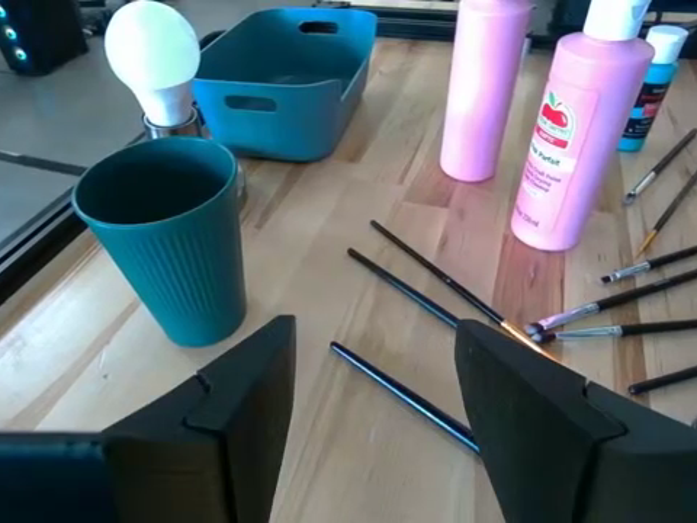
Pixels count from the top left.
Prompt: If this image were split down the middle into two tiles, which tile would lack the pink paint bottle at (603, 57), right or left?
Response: Left

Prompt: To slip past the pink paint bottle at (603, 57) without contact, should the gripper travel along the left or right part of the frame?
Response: Left

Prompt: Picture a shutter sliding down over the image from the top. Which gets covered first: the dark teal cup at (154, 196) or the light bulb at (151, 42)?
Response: The light bulb

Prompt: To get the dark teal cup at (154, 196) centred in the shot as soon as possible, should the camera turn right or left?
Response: Left

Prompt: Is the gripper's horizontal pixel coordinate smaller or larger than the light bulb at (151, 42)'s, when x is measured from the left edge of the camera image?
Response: Larger

